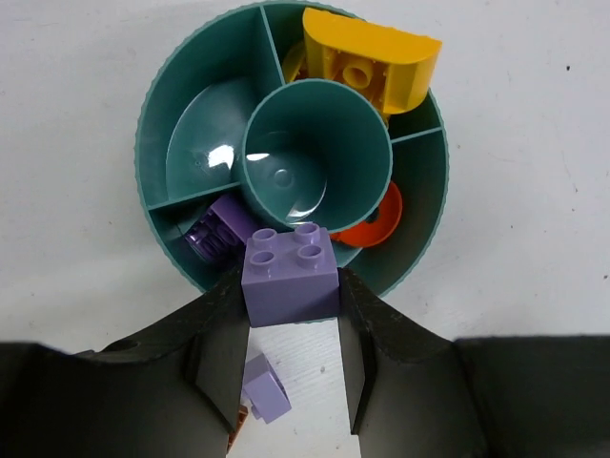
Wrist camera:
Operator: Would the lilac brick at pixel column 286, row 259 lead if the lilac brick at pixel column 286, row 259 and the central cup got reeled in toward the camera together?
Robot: Yes
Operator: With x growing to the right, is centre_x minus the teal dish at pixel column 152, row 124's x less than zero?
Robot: No
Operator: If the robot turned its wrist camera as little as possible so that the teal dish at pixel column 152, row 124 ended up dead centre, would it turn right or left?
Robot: Left
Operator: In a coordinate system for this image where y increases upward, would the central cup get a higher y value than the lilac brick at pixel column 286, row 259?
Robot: Yes
